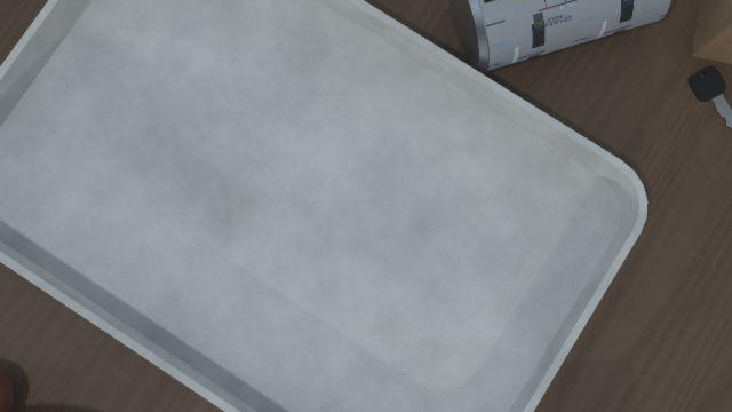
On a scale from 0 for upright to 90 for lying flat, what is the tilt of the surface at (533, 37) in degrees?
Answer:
34°
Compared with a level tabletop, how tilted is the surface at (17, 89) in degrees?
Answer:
90°
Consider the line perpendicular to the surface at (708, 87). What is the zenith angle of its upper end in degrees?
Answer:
0°
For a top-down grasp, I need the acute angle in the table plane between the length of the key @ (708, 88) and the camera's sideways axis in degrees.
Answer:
63°
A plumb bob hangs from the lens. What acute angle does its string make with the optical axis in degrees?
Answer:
8°
